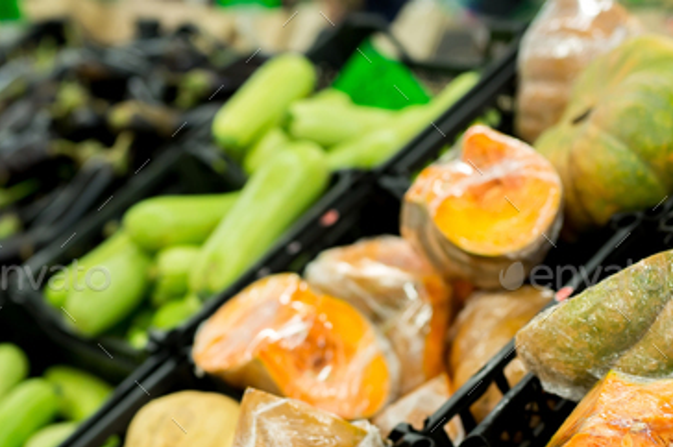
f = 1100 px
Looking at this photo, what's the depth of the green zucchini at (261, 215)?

1.72 m.

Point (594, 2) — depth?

1.58 m.

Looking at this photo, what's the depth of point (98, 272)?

1.91 m.

